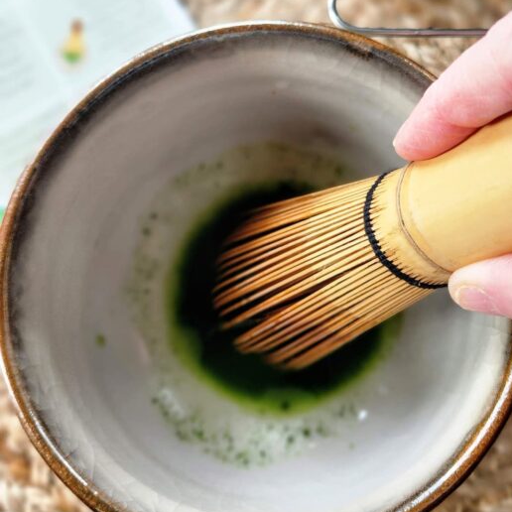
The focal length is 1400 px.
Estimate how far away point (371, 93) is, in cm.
34.6
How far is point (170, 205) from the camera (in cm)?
38.7
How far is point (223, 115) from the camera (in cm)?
37.1
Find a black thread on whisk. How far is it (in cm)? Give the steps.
Position in the image: (380, 250)
Endpoints: (366, 194), (422, 289)
Span in the image = sqrt((422 - 366)^2 + (289 - 194)^2) = 110 px
Actual span: about 2.6 cm
Distance from the camera = focal length * actual span / span in the image = 1400 * 2.6 / 110 = 33.1 cm
